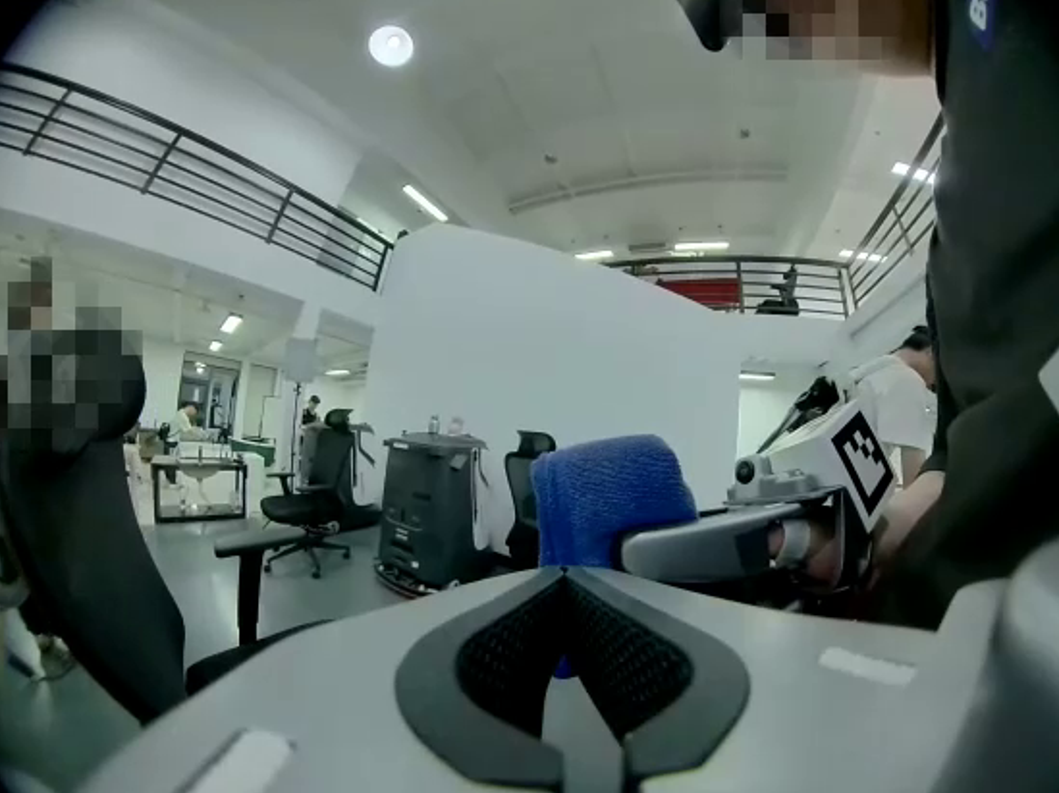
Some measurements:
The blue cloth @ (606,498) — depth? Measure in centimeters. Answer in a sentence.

I'd say 14.4 cm.

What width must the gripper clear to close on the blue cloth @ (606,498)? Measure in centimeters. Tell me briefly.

Something like 6.0 cm.

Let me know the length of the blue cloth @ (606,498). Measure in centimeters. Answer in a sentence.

I'd say 8.5 cm.

